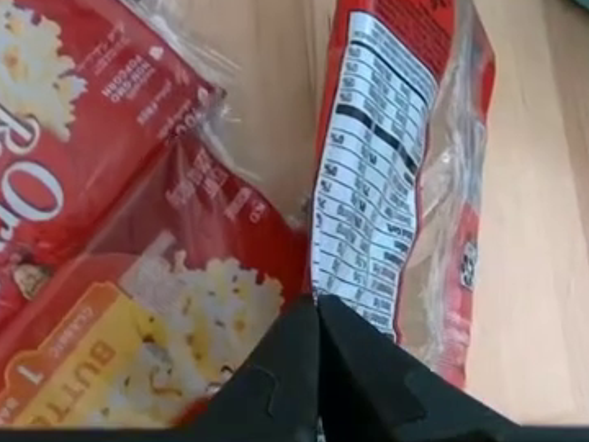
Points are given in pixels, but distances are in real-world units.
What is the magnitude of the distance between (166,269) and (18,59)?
7.6cm

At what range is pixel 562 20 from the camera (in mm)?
255

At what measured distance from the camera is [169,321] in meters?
0.157

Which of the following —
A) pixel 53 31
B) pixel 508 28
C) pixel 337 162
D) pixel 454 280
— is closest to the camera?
pixel 337 162

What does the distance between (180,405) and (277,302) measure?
42 millimetres

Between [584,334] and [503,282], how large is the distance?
42 millimetres

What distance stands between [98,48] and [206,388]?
0.109 meters

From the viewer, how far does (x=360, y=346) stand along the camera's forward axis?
0.268 ft

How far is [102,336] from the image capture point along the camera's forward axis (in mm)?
150

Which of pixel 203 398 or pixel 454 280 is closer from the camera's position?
pixel 203 398

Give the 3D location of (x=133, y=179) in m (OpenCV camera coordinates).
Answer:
(-0.050, -0.013, 0.161)

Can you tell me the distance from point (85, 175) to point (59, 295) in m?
0.036

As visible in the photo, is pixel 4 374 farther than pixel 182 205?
No

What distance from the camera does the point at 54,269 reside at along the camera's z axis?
0.490 ft

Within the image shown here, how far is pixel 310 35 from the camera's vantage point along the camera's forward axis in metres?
0.212

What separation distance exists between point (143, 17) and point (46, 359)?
110mm

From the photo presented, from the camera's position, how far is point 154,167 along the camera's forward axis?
16.4 cm

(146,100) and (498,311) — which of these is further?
(498,311)

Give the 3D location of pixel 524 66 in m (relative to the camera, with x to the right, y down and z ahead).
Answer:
(0.103, -0.070, 0.243)

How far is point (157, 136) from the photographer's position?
0.165 meters

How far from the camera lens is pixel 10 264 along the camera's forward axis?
0.476ft

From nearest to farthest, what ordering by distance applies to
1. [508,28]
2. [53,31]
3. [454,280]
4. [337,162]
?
[337,162] → [53,31] → [454,280] → [508,28]

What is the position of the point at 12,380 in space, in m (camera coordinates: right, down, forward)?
(-0.078, 0.044, 0.142)
